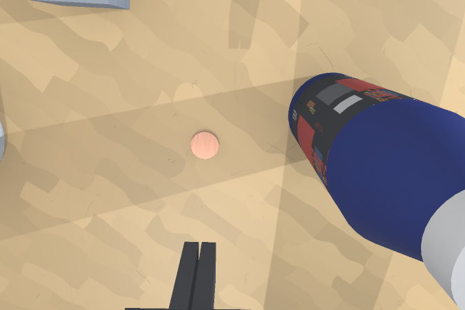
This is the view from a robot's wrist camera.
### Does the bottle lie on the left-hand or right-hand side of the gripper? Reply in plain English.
Relative to my fingers, the bottle is on my right.

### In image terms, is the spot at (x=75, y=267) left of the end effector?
yes

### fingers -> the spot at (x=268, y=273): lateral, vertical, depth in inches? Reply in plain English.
Measured from the fingertips in the gripper frame, the spot at (x=268, y=273) lies 1.5 inches right, 3.3 inches down and 4.3 inches forward.

